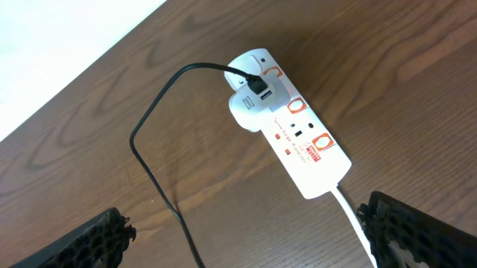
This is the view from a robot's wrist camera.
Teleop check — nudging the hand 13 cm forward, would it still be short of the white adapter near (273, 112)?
Yes
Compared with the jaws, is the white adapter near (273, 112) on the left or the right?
right
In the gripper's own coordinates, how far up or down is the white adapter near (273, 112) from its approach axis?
Down 2.1 cm
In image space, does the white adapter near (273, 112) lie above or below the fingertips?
Above
